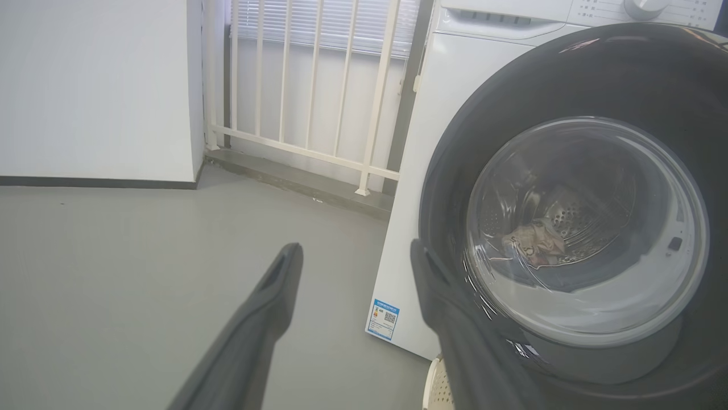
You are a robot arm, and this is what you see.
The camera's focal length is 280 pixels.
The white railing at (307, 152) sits 1.588 meters from the camera.
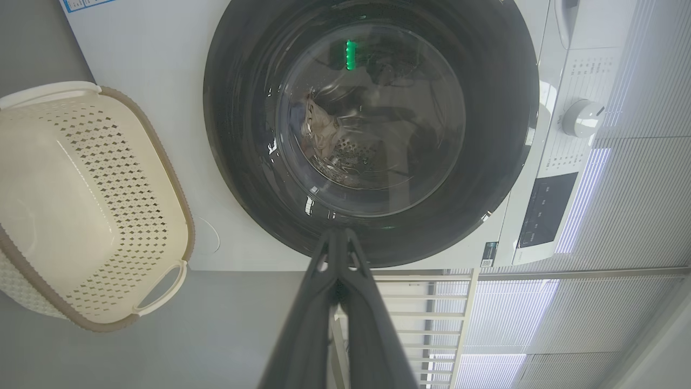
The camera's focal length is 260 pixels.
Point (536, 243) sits 0.511 meters from the camera.
